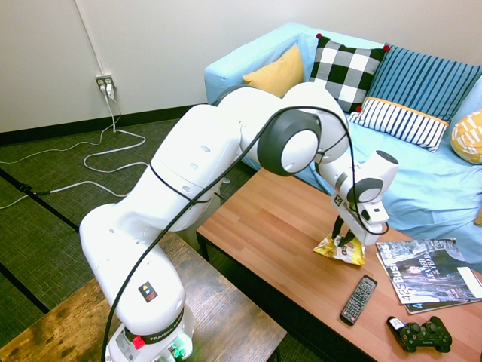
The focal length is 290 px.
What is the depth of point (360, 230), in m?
0.861
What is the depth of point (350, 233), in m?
0.911
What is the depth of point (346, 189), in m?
0.749
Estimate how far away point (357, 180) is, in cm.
73.2
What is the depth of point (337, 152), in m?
0.573
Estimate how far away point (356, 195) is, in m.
0.740
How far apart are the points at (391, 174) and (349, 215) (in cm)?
19.3
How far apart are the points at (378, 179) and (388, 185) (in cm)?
6.5
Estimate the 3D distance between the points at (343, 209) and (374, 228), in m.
0.127
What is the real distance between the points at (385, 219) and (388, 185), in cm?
9.7
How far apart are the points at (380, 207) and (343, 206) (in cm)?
12.2
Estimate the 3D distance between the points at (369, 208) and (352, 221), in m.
0.087
